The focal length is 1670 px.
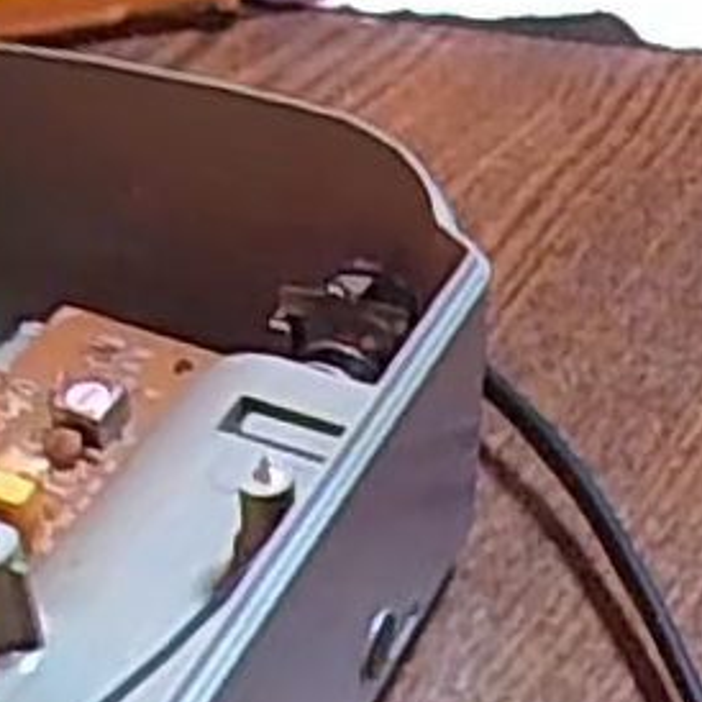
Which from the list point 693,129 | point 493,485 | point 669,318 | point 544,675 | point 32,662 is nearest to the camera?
point 32,662

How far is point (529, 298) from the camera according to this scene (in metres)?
0.286

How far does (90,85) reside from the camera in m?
0.242

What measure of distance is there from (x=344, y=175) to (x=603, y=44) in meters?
0.134

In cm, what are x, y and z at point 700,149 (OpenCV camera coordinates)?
(6.7, -3.9, 31.9)

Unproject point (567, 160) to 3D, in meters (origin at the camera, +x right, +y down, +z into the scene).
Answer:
(0.041, -0.036, 0.318)

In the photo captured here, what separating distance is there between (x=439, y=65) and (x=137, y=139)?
113 millimetres

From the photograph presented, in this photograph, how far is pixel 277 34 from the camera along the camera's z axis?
351mm

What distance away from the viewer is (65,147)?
250mm

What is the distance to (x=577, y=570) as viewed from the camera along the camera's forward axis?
23.9cm

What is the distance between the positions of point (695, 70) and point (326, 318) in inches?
5.67

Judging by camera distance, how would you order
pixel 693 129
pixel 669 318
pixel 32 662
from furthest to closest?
pixel 693 129, pixel 669 318, pixel 32 662

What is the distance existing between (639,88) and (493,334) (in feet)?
0.273

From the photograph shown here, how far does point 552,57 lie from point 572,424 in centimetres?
10.7

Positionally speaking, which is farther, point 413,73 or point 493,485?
point 413,73

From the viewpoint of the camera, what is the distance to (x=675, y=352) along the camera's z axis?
0.902ft

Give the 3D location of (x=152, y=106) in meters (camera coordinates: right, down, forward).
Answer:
(-0.028, -0.035, 0.240)

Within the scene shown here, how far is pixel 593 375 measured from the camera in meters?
0.271

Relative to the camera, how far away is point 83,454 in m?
0.224

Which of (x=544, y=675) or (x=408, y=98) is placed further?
(x=408, y=98)

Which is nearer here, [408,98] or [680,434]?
[680,434]

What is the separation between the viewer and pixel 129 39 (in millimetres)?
349

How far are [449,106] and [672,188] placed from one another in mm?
49
